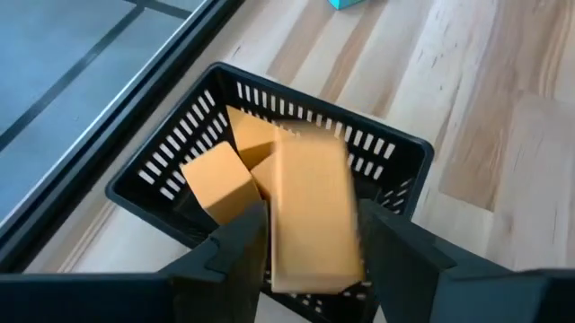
Depth to the orange bar located at x=309, y=215, please.
(a) 229 mm (b) 108 mm (c) 51 mm
Answer:
b
Next: the orange blocks located at x=218, y=176 or pixel x=409, y=26, which is closer to the camera?
(a) the orange blocks located at x=218, y=176 (b) pixel x=409, y=26
Answer:
a
Let me know the depth of pixel x=57, y=213.
(a) 107 mm (b) 209 mm
Answer:
b
